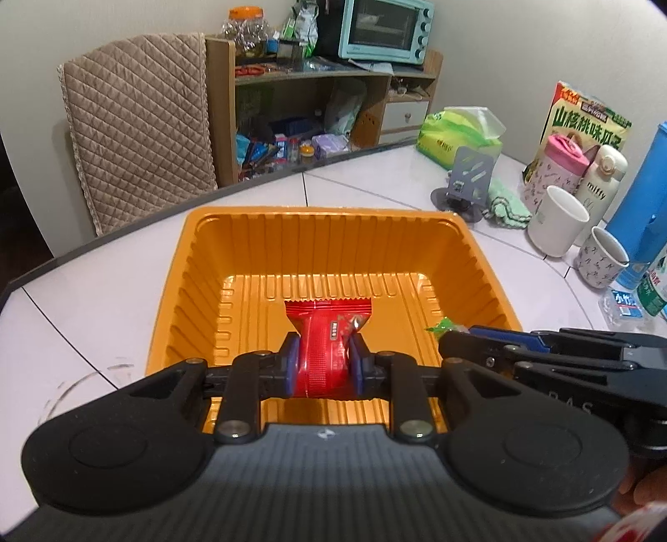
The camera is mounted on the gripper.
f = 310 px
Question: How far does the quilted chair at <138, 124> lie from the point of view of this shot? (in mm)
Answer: Estimated at 707 millimetres.

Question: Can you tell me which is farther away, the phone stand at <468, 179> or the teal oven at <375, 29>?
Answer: Probably the teal oven.

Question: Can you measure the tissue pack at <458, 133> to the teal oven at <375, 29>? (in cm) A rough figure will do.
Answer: Close to 75 centimetres.

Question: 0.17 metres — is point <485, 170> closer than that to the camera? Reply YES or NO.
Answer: NO

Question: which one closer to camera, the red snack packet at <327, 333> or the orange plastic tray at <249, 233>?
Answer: That would be the red snack packet.

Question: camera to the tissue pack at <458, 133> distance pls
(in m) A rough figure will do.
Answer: Maybe 0.49 metres.

